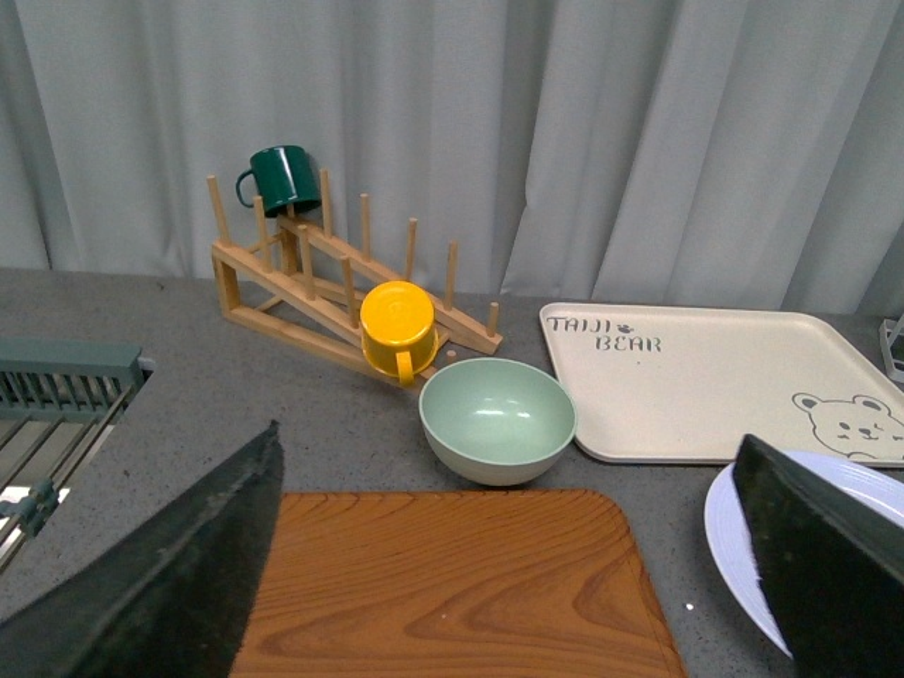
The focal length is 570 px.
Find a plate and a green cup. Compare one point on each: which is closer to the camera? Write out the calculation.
Plate: at (865, 483), depth ≈ 47.4 cm
Green cup: at (280, 168), depth ≈ 66.1 cm
Comparison: 47.4 < 66.1
Closer to the camera: plate
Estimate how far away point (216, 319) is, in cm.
68.6
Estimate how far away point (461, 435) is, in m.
0.521
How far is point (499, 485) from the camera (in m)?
0.463
